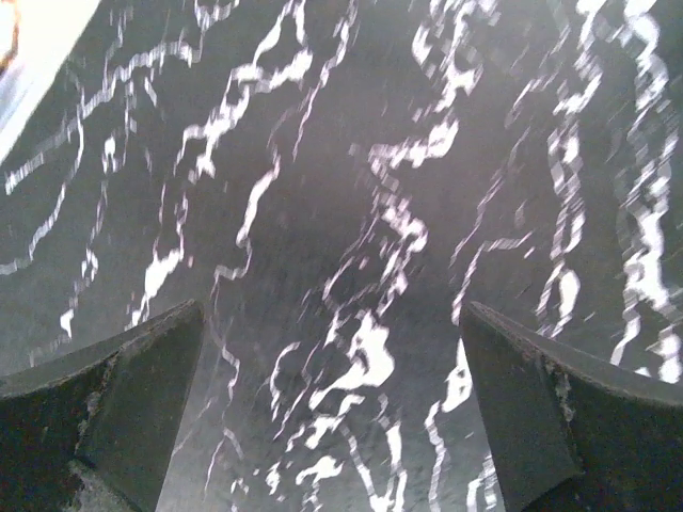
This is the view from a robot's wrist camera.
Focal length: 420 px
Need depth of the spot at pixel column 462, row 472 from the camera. around 0.221 m
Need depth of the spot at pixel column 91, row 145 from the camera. around 0.249 m
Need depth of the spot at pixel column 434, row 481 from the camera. around 0.218 m
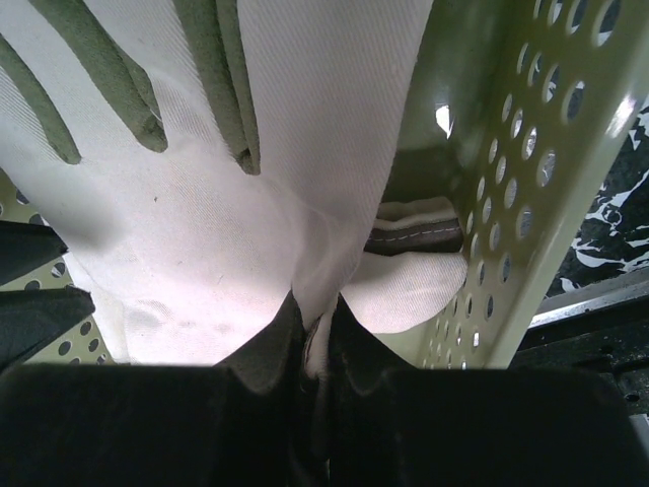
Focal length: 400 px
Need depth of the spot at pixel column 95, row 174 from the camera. around 0.127 m
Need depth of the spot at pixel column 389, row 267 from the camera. around 0.152 m
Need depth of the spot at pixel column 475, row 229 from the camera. around 0.142 m
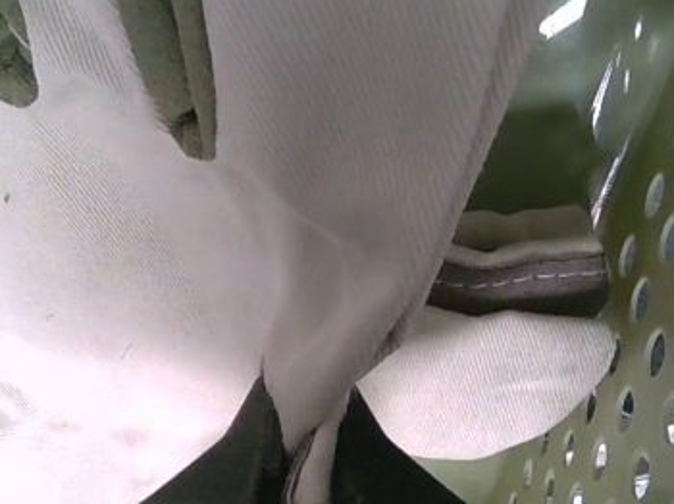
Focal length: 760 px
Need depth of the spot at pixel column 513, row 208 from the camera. around 0.184 m
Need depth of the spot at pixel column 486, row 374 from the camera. around 0.164 m
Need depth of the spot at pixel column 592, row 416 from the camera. around 0.170 m
